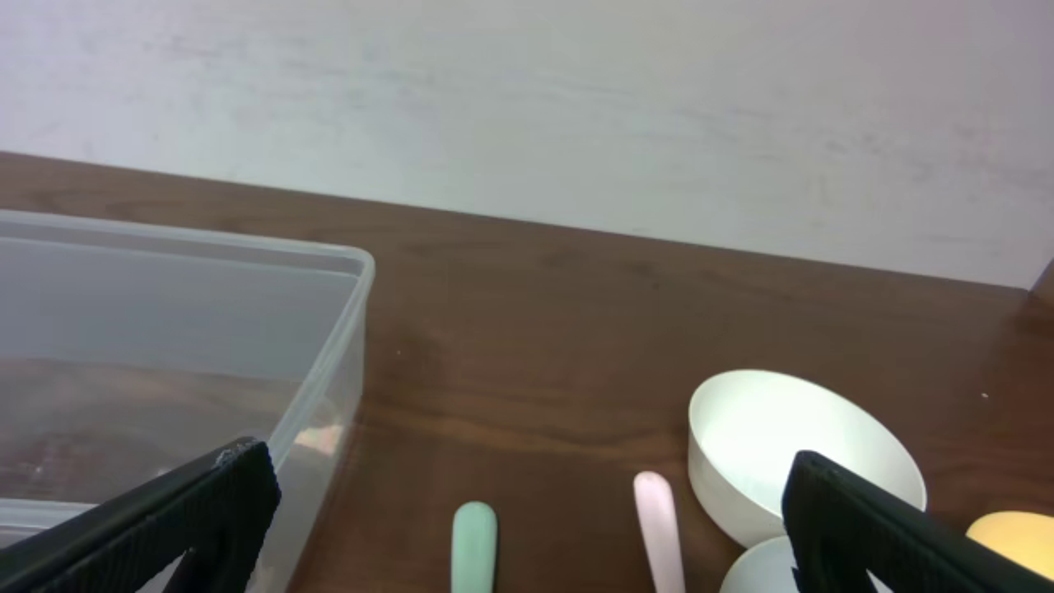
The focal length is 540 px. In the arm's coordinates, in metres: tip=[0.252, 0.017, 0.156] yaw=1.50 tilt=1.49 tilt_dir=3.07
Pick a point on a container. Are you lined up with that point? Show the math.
Container: pixel (181, 331)
Where the gripper would land if lowered vertically: below the image
Gap right in the image ≈ -0.205 m
Gap up in the image ≈ 0.208 m
Image right, in the arm's axes = (cos(yaw), sin(yaw)) = (cos(1.50), sin(1.50)) = (0.071, 0.997)
Image up, in the arm's axes = (-sin(yaw), cos(yaw)) = (-0.997, 0.071)
Move = gap right * image right + gap up * image up = -0.205 * (0.071, 0.997) + 0.208 * (-0.997, 0.071) = (-0.222, -0.190) m
New position = tip + move = (0.252, 0.017) + (-0.222, -0.190) = (0.030, -0.173) m
Length of the move = sqrt((-0.222)^2 + (-0.190)^2) = 0.292 m
Lined up (within 0.02 m)? 0.292 >= 0.02, so no
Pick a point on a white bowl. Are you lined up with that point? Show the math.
White bowl: pixel (763, 414)
Where the gripper would land if lowered vertically: below the image
Gap right in the image ≈ 0.163 m
Gap up in the image ≈ 0.198 m
Image right, in the arm's axes = (cos(yaw), sin(yaw)) = (cos(1.50), sin(1.50)) = (0.071, 0.997)
Image up, in the arm's axes = (-sin(yaw), cos(yaw)) = (-0.997, 0.071)
Move = gap right * image right + gap up * image up = 0.163 * (0.071, 0.997) + 0.198 * (-0.997, 0.071) = (-0.186, 0.177) m
New position = tip + move = (0.252, 0.017) + (-0.186, 0.177) = (0.066, 0.194) m
Length of the move = sqrt((-0.186)^2 + 0.177^2) = 0.257 m
Lined up (within 0.02 m)? 0.257 >= 0.02, so no
